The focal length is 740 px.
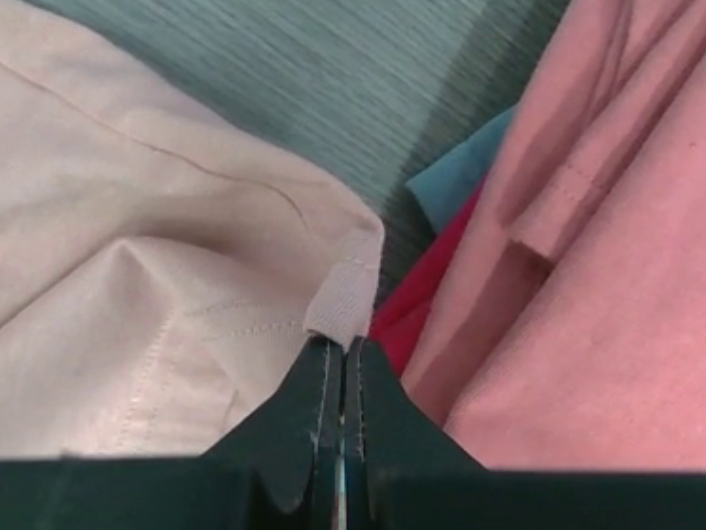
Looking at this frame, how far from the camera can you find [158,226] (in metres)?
0.20

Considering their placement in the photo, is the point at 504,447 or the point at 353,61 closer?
the point at 504,447

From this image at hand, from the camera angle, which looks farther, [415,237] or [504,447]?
[415,237]

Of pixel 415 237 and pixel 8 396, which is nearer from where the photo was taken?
pixel 8 396

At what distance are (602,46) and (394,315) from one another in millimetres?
90

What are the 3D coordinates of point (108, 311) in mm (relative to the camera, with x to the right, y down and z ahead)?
(-64, 12, 195)

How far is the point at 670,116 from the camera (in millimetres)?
168

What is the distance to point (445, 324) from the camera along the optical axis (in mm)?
187

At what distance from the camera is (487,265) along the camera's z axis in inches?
7.36

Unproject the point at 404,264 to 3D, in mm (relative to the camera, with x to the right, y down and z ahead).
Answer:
(16, 0, 227)

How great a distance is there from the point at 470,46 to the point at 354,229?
71mm

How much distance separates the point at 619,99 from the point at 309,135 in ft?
0.28

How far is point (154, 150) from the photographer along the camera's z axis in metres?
0.19

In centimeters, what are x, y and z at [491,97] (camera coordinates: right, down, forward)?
(4.3, -5.2, 22.8)

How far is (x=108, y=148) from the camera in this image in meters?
0.19

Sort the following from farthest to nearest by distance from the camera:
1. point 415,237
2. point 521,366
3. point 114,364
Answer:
point 415,237
point 114,364
point 521,366

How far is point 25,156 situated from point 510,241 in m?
0.12

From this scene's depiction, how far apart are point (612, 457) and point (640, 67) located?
3.74 inches

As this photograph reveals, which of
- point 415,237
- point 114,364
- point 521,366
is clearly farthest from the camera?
point 415,237

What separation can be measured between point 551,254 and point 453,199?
49mm

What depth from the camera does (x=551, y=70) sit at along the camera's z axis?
0.19 meters

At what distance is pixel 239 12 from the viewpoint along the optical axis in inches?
7.83

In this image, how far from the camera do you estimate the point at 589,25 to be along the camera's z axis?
0.624ft
